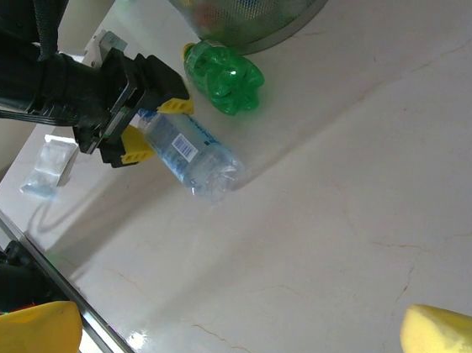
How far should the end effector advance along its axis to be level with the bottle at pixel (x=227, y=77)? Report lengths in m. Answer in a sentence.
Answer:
Looking down the gripper's axis, the fingertips are behind the bottle at pixel (x=227, y=77) by 0.293 m.
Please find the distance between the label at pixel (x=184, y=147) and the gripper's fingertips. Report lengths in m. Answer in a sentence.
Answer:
The separation between the fingertips and the label at pixel (x=184, y=147) measures 0.269 m.
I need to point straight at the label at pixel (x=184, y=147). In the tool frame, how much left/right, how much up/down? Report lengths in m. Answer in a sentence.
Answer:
The gripper should go 0.057 m to the left and 0.031 m down.
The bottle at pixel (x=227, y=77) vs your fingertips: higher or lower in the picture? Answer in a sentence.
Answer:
The bottle at pixel (x=227, y=77) is higher in the picture.
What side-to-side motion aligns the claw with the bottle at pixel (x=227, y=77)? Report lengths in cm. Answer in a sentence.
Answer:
The arm's lateral step to align the jaws with the bottle at pixel (x=227, y=77) is 1.3 cm to the left.
